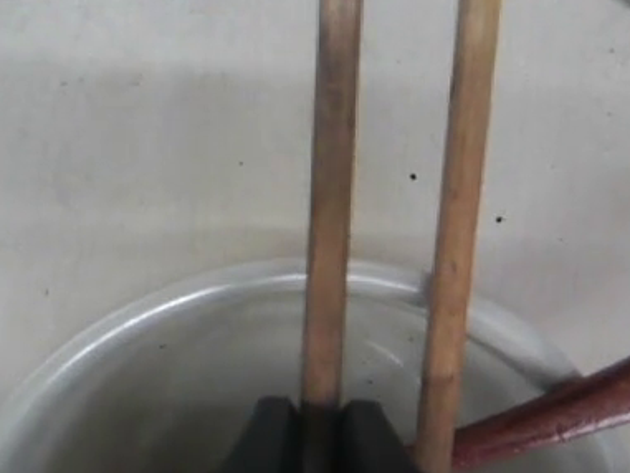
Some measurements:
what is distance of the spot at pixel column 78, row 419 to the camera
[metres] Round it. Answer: Somewhere near 0.17 metres.
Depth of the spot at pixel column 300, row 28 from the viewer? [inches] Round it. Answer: 7 inches from the camera.
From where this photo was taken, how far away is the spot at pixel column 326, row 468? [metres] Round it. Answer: About 0.11 metres.
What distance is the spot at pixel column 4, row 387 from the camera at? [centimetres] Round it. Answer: I'd say 19 centimetres.
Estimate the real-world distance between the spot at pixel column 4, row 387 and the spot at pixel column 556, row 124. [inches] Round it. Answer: roughly 6 inches
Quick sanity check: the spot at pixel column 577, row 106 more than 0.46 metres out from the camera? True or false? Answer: false
